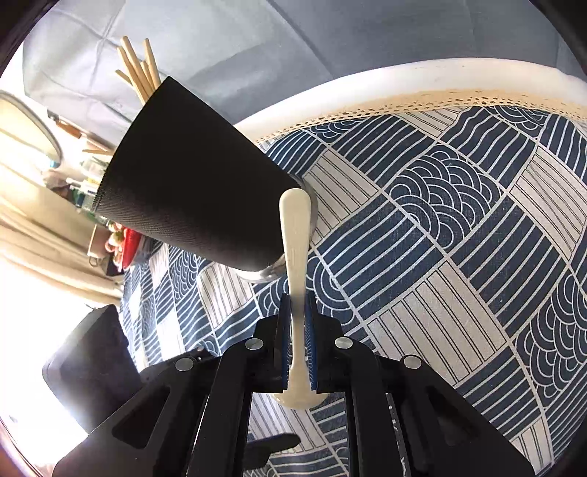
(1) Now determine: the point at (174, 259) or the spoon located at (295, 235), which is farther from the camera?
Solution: the point at (174, 259)
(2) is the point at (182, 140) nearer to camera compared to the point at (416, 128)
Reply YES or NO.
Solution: YES
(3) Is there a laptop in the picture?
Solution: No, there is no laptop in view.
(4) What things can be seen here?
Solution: Black gripper, pale utensil, black container, wooden sticks, patterned cloth, light curtain-like fabric
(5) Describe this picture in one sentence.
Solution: A black gripper holds a pale utensil upright over a navy and white patterned cloth, next to a tilted-looking black container with wooden sticks poking out behind it.
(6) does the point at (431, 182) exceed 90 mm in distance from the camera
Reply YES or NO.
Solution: YES
